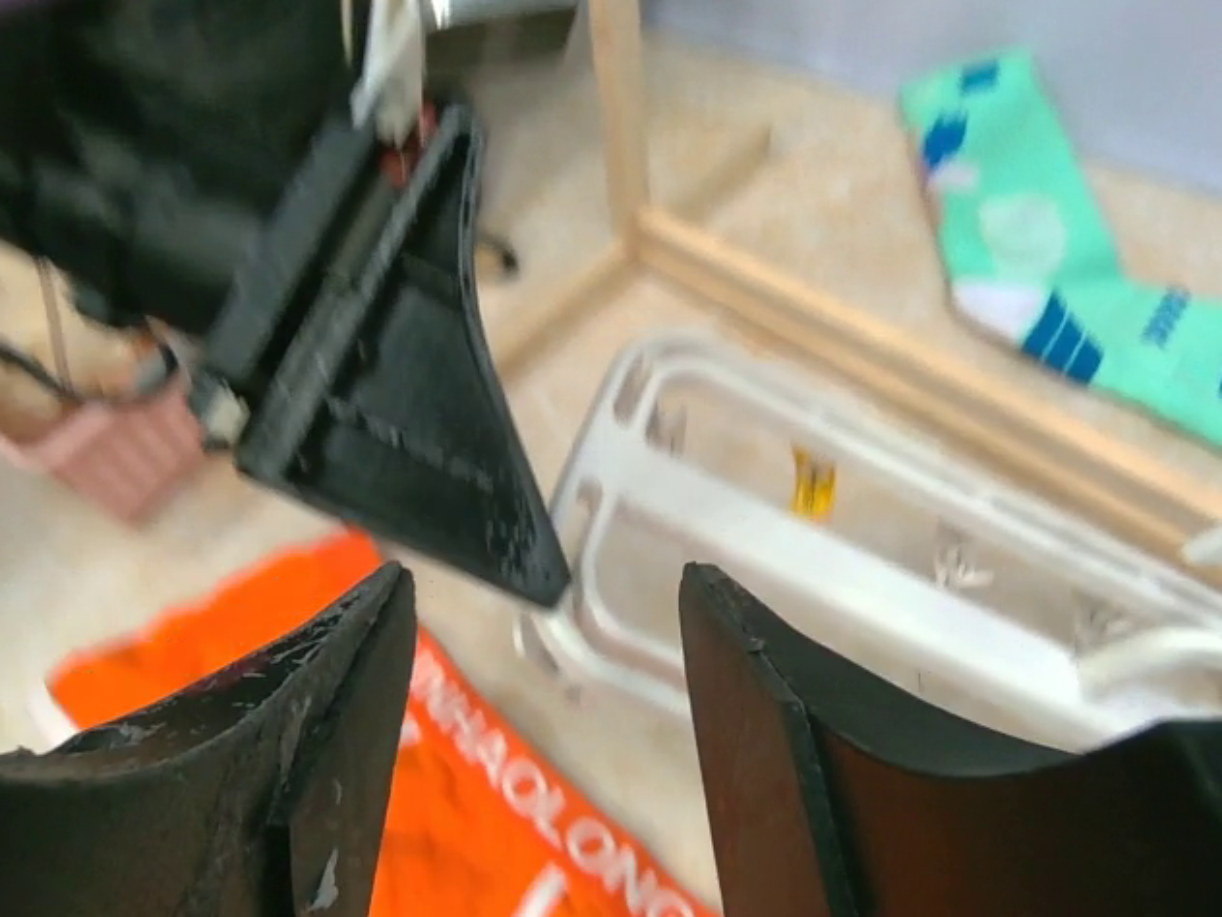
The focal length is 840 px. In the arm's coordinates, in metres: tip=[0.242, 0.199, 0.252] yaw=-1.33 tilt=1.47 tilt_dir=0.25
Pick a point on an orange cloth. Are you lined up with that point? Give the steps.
Orange cloth: pixel (501, 852)
Spot straight below the gripper: (620, 838)
Error right in the picture ≈ -0.050 m
Error up in the picture ≈ -0.004 m
Picture right, in the arm's axes = (cos(yaw), sin(yaw)) = (cos(-1.33), sin(-1.33)) = (0.238, -0.971)
Picture up, in the arm's axes = (-sin(yaw), cos(yaw)) = (0.971, 0.238)
Move = error right × picture right + error up × picture up = -0.050 × (0.238, -0.971) + (-0.004) × (0.971, 0.238) = (-0.016, 0.048) m
Goal = tip + move = (0.242, 0.199) + (-0.016, 0.048) = (0.226, 0.247) m
Length of the move = √((-0.016)² + 0.048²) = 0.051 m
Lined up (within 0.02 m)? 0.051 ≥ 0.02, so no
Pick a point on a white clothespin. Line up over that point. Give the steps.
White clothespin: pixel (387, 99)
Spot straight below the gripper: (620, 838)
Error right in the picture ≈ -0.037 m
Error up in the picture ≈ 0.110 m
Picture right, in the arm's axes = (cos(yaw), sin(yaw)) = (cos(-1.33), sin(-1.33)) = (0.238, -0.971)
Picture up, in the arm's axes = (-sin(yaw), cos(yaw)) = (0.971, 0.238)
Move = error right × picture right + error up × picture up = -0.037 × (0.238, -0.971) + 0.110 × (0.971, 0.238) = (0.098, 0.062) m
Goal = tip + move = (0.242, 0.199) + (0.098, 0.062) = (0.340, 0.261) m
Length of the move = √(0.098² + 0.062²) = 0.116 m
Lined up to begin with (within 0.02 m)? 0.116 ≥ 0.02, so no
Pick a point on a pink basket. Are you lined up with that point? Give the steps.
Pink basket: pixel (118, 451)
Spot straight below the gripper: (620, 838)
Error right in the picture ≈ -0.257 m
Error up in the picture ≈ 0.187 m
Picture right, in the arm's axes = (cos(yaw), sin(yaw)) = (cos(-1.33), sin(-1.33)) = (0.238, -0.971)
Picture up, in the arm's axes = (-sin(yaw), cos(yaw)) = (0.971, 0.238)
Move = error right × picture right + error up × picture up = -0.257 × (0.238, -0.971) + 0.187 × (0.971, 0.238) = (0.120, 0.294) m
Goal = tip + move = (0.242, 0.199) + (0.120, 0.294) = (0.362, 0.493) m
Length of the move = √(0.120² + 0.294²) = 0.318 m
Lined up (within 0.02 m)? 0.318 ≥ 0.02, so no
